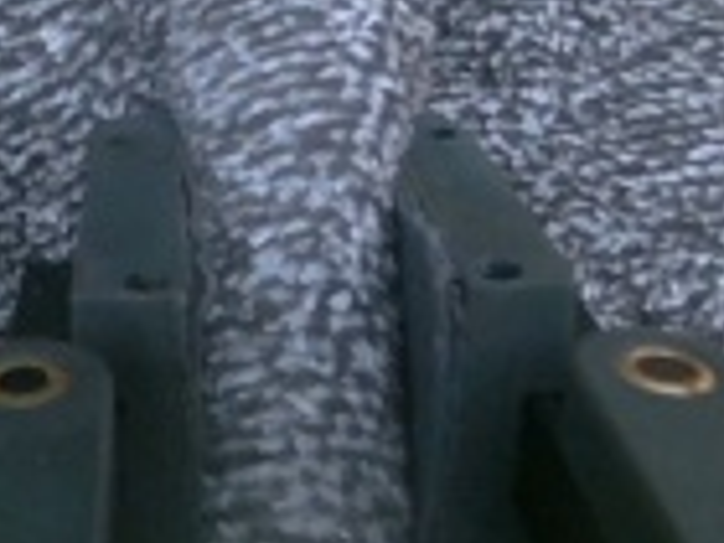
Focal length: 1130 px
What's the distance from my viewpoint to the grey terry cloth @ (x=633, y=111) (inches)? 5.2
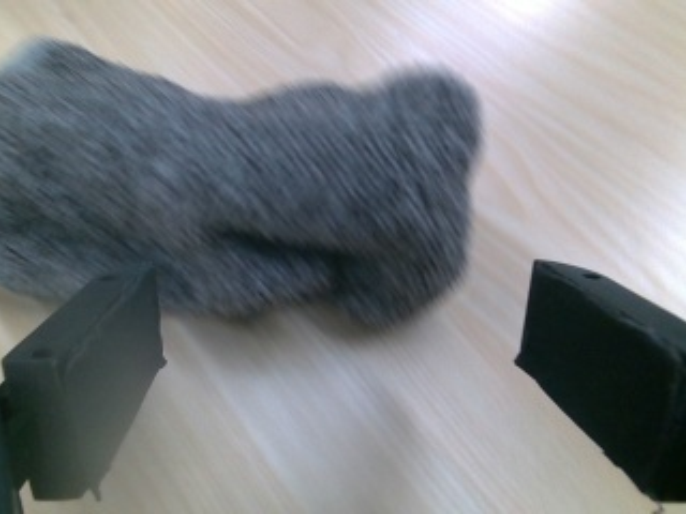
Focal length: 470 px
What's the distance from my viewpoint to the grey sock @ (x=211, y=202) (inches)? 4.9
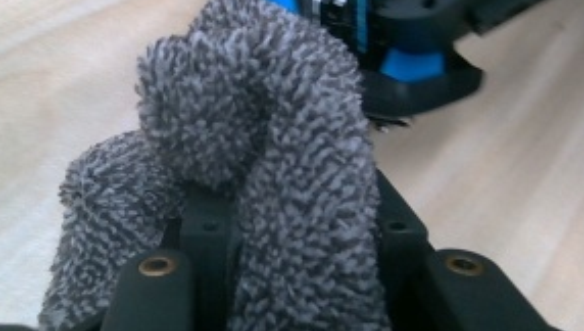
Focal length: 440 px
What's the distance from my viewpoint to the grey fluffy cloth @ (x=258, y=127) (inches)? 3.0
